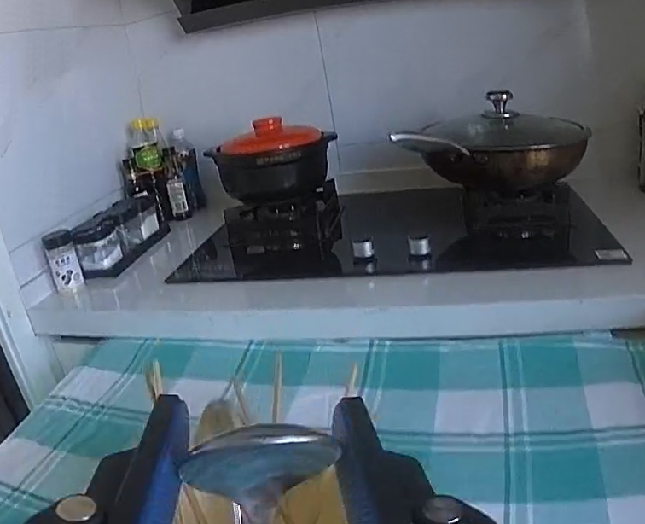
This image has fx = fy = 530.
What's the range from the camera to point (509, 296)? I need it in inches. That's 26.0 inches.
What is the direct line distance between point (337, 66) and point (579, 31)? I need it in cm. The distance is about 56.6 centimetres.
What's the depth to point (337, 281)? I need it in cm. Depth: 77.8 centimetres.
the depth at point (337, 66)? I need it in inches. I'd say 44.4 inches.
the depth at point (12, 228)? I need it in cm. It's 80.1 centimetres away.
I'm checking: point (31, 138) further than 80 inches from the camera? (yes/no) No
